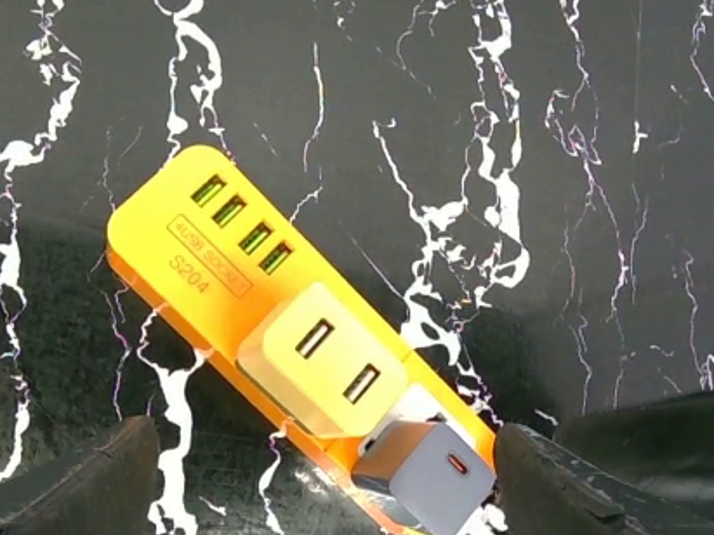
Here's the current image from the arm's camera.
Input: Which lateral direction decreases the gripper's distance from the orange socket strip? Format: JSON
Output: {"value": "left"}
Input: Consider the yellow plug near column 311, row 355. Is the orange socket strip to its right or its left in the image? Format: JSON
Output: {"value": "left"}
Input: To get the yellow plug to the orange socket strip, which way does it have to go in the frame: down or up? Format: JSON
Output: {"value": "up"}
